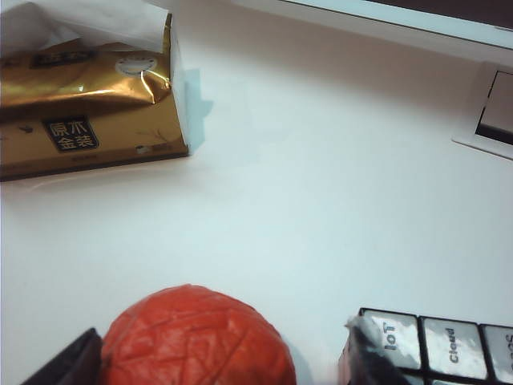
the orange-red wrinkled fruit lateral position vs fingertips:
Left by 0.9 centimetres.
